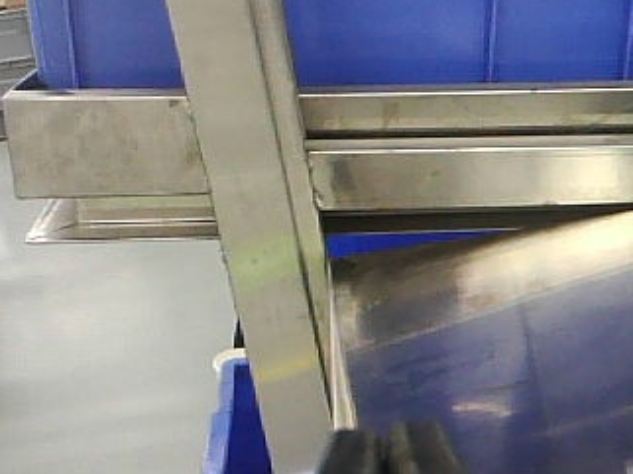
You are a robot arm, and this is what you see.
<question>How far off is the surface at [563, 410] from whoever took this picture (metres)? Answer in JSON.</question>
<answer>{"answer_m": 0.42}</answer>
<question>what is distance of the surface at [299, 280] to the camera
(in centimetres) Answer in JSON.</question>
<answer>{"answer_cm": 64}</answer>
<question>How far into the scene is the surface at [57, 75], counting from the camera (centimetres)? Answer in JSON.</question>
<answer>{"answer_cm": 71}</answer>
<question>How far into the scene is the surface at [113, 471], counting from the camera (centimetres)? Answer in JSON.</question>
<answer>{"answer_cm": 191}</answer>
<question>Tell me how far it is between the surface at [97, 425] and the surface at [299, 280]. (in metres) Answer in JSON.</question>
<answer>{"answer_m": 1.56}</answer>
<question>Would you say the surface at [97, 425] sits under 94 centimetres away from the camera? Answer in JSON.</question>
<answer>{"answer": false}</answer>
